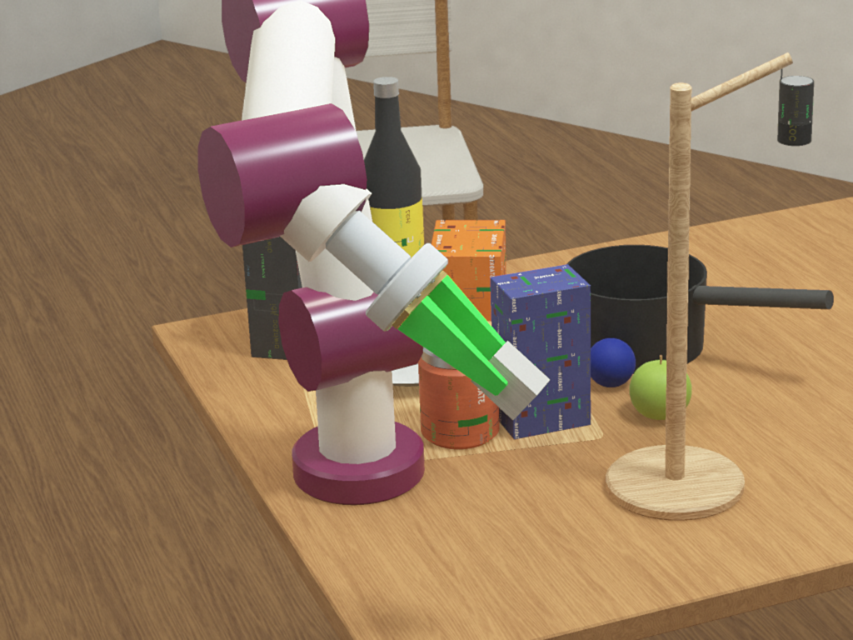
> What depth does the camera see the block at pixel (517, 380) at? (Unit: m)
1.75
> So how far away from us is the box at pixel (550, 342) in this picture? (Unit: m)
2.17
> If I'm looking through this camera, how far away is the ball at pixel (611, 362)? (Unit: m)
2.28
